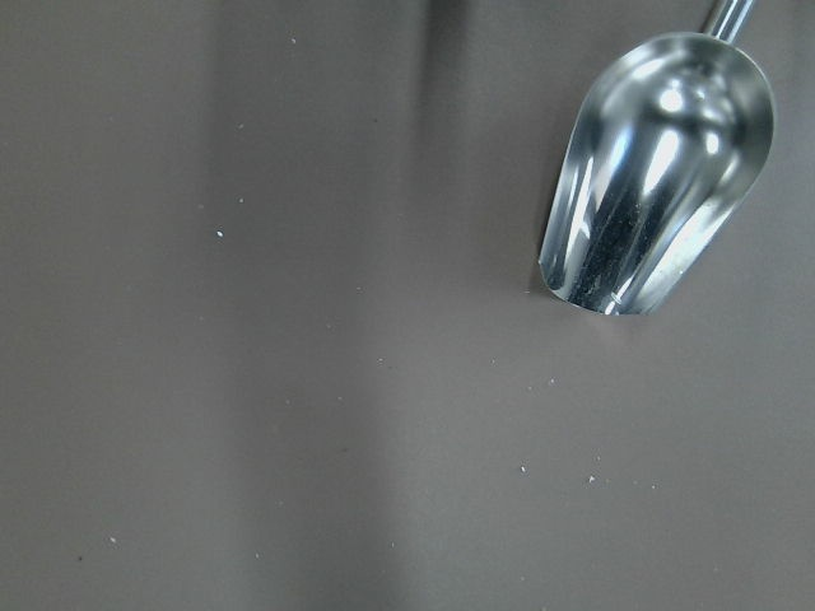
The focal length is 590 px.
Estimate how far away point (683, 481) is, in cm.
34.9
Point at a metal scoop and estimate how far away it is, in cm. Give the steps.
Pixel: (655, 177)
Endpoints: (585, 97), (734, 209)
Size in the image = sqrt((734 - 585)**2 + (209 - 97)**2) = 186 px
Actual size ~ 10.1 cm
Depth = focal length * actual size / size in the image = 590 * 10.1 / 186 = 32.0 cm
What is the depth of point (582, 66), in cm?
33.5
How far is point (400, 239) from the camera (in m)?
0.34
